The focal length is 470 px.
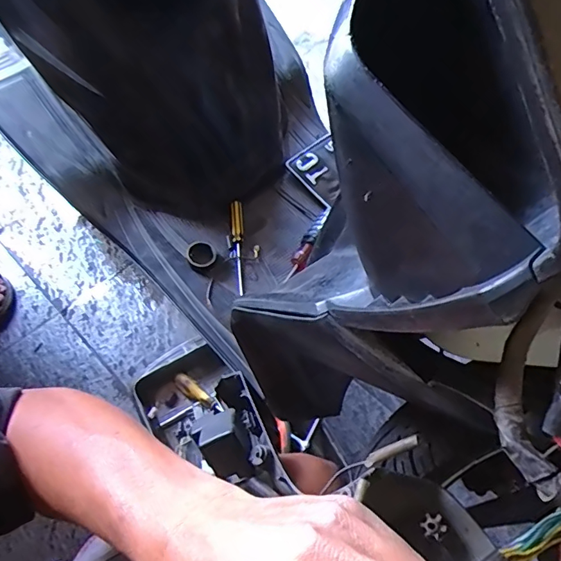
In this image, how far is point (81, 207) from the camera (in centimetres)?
65.0

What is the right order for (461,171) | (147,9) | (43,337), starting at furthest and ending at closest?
(43,337) → (147,9) → (461,171)

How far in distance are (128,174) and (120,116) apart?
9.4cm

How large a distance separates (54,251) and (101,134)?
1.640 ft

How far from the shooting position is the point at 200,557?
206 millimetres

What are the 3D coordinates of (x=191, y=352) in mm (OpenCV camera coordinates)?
(-154, 124, 818)

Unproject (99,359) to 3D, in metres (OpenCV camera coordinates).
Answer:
(-0.333, 0.145, 0.870)

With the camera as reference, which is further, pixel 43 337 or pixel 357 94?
pixel 43 337

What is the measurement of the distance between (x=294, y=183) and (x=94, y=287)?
0.491m

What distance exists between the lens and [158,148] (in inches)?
24.34

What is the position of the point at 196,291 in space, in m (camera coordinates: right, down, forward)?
(-0.110, 0.014, 0.612)

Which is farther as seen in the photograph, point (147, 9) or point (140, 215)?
point (140, 215)

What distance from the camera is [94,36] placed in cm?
53.1

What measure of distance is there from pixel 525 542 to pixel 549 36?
0.259 meters

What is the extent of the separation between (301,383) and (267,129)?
34.0cm

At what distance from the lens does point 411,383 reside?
266 mm

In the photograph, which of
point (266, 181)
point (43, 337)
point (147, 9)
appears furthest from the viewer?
point (43, 337)

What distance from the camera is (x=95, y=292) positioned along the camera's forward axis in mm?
947

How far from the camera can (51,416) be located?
1.044 ft

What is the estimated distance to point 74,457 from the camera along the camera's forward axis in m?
0.291

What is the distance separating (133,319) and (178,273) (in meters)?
0.343

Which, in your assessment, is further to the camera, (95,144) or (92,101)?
(95,144)

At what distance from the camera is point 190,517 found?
23.2 centimetres
